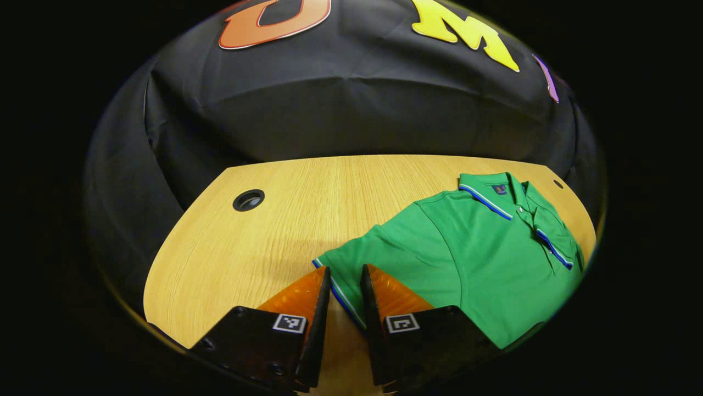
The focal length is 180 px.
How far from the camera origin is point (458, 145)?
0.339 meters

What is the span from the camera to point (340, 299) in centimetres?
11.9

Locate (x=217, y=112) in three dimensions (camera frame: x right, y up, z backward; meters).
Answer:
(-0.290, 0.219, -0.254)

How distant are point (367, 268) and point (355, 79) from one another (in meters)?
0.339

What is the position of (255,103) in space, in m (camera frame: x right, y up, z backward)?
(-0.189, 0.221, -0.262)

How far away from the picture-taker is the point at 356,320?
10.3 centimetres

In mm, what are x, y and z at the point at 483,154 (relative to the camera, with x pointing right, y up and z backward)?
(353, 139, -350)

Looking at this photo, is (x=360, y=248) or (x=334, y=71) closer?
(x=360, y=248)

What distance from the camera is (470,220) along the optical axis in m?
0.185

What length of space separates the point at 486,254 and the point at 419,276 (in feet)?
0.284

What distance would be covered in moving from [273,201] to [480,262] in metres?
0.272

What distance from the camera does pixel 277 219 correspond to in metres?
0.201

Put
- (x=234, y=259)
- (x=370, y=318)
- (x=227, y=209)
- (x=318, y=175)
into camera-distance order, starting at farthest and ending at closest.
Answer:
(x=318, y=175) → (x=227, y=209) → (x=234, y=259) → (x=370, y=318)

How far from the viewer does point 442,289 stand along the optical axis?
11.8 centimetres

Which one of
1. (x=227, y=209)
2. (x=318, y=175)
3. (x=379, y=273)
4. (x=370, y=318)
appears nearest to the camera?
(x=370, y=318)

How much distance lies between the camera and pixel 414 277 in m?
0.134

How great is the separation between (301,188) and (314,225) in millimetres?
90

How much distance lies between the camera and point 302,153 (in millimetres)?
351

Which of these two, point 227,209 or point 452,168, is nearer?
point 227,209

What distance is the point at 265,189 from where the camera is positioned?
26.0 centimetres

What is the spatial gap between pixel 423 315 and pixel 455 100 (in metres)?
0.411

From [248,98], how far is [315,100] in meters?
0.142

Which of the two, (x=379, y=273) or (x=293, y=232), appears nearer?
(x=379, y=273)
